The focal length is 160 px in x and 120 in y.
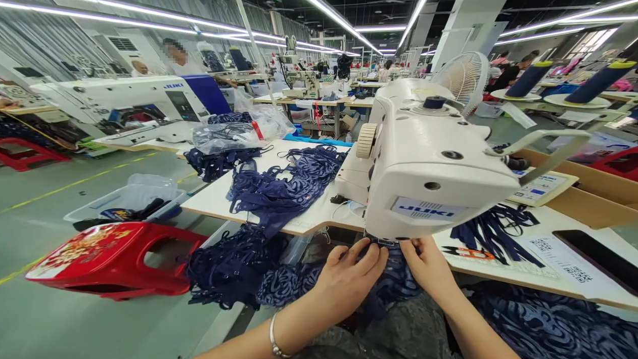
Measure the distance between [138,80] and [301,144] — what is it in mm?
795

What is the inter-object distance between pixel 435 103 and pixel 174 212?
177.4 centimetres

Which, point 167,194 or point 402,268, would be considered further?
point 167,194

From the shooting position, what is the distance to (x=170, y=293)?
1.078 m

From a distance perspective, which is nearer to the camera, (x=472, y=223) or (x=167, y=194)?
(x=472, y=223)

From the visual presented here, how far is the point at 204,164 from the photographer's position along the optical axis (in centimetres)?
79.5

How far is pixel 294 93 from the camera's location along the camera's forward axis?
197.5cm

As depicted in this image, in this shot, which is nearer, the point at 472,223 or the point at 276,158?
the point at 472,223

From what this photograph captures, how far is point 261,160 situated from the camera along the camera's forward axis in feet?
2.469

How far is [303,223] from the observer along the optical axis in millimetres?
464

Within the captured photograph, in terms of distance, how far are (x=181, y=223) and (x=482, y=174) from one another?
1.858 metres

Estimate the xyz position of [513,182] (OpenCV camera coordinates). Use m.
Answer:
(0.117, 0.003, 0.082)

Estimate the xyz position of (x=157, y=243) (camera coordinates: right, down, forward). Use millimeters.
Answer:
(-1417, 754, 1608)

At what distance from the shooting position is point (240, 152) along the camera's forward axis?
74.7 cm

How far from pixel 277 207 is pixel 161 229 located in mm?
1053

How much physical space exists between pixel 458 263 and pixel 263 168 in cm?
72.5

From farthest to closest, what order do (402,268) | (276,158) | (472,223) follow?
1. (276,158)
2. (472,223)
3. (402,268)

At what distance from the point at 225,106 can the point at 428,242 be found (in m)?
1.490

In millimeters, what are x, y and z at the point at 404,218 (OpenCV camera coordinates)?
(78, 47, 138)

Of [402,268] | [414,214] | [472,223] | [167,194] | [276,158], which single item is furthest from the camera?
[167,194]

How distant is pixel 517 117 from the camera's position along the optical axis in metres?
0.444

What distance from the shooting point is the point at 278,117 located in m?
1.023

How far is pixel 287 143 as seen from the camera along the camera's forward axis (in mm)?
825
